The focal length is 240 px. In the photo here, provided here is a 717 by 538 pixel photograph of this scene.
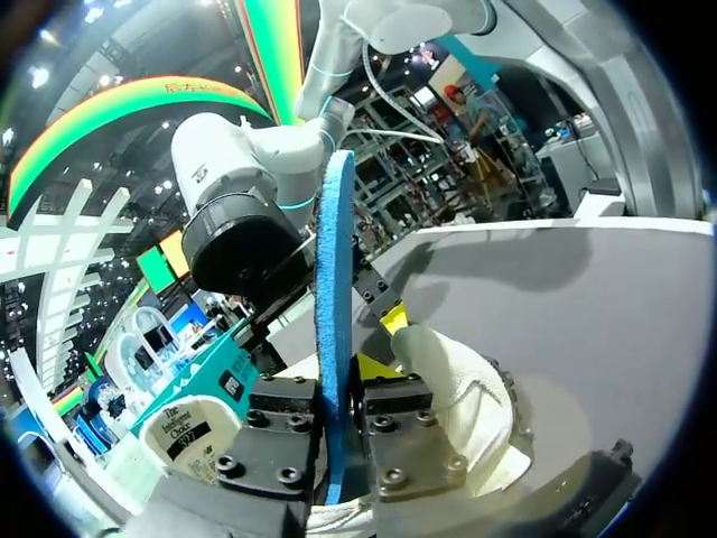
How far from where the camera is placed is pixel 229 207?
12.3 centimetres

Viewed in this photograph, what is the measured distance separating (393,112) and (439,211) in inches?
48.86

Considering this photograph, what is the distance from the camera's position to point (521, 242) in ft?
1.031

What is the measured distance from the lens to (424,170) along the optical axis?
232.2cm

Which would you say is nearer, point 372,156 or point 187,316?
point 372,156

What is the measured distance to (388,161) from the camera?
2.249 meters

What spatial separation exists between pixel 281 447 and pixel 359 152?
244.5 cm

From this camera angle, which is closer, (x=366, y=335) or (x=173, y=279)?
(x=366, y=335)

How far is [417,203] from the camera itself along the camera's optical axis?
2370 millimetres

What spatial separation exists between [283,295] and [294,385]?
0.112m

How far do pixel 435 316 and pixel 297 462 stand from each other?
0.308 meters

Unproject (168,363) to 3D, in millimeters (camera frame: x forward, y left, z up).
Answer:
(3965, 4223, -2208)

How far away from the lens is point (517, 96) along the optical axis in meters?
0.819

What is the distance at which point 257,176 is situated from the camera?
0.201 meters

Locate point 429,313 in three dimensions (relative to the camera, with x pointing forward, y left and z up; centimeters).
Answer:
(34.1, -11.9, -6.8)

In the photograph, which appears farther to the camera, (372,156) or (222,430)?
(372,156)

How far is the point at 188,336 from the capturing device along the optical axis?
493.6 centimetres
